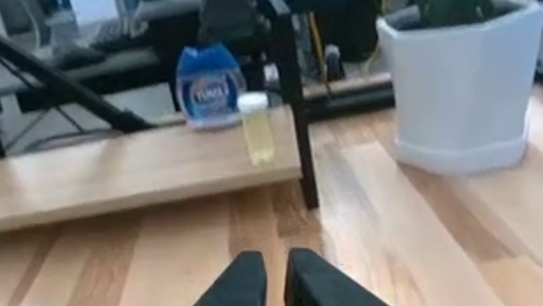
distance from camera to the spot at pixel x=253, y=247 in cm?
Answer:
50.4 cm
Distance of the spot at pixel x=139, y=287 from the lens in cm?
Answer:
47.8 cm
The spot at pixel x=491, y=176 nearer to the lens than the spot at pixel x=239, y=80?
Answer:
yes
